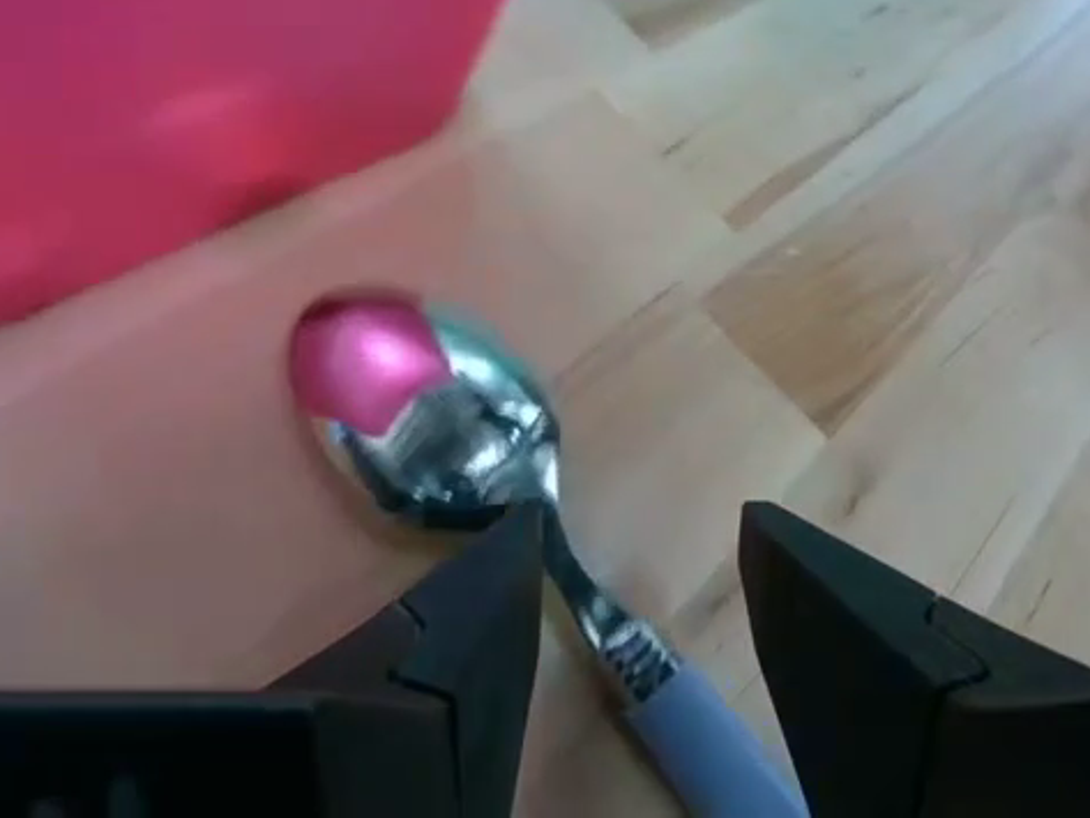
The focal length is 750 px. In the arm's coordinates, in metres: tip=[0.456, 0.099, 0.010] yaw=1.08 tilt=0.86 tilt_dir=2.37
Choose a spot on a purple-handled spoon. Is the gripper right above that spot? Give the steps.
Purple-handled spoon: pixel (445, 441)
Where the gripper would land: (615, 568)
Offset right in the image: about -0.030 m
Offset up in the image: about 0.017 m
Image right, in the arm's axes = (cos(yaw), sin(yaw)) = (cos(1.08), sin(1.08)) = (0.471, 0.882)
Image up, in the arm's axes = (-sin(yaw), cos(yaw)) = (-0.882, 0.471)
Move = offset right * image right + offset up * image up = -0.030 * (0.471, 0.882) + 0.017 * (-0.882, 0.471) = (-0.029, -0.018) m
Target = tip + move = (0.456, 0.099) + (-0.029, -0.018) = (0.427, 0.081) m
Length of the move = sqrt((-0.029)^2 + (-0.018)^2) = 0.034 m
Lined up (within 0.02 m)? 0.034 >= 0.02, so no
